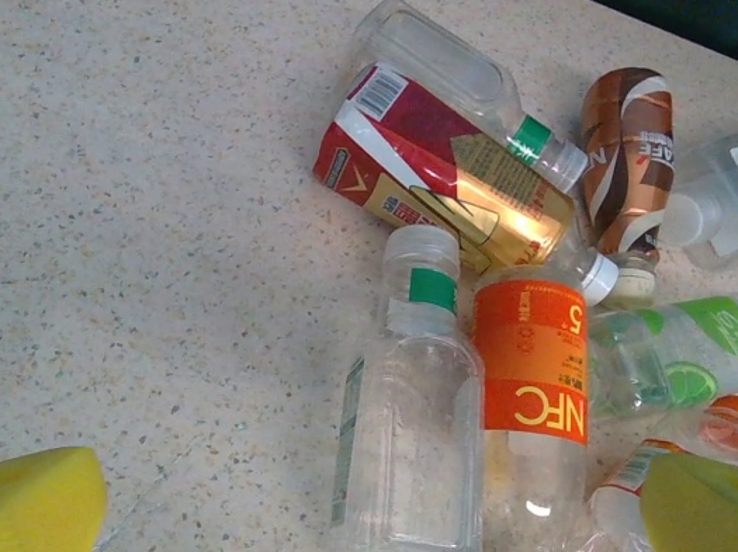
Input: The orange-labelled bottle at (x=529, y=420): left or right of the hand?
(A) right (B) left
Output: A
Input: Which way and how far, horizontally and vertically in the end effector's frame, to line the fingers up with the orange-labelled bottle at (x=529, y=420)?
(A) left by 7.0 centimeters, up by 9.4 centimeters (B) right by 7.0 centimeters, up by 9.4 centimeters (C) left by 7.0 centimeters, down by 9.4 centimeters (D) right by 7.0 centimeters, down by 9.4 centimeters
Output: D
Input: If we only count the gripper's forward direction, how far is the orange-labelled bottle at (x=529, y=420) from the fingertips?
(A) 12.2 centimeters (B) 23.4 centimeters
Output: A
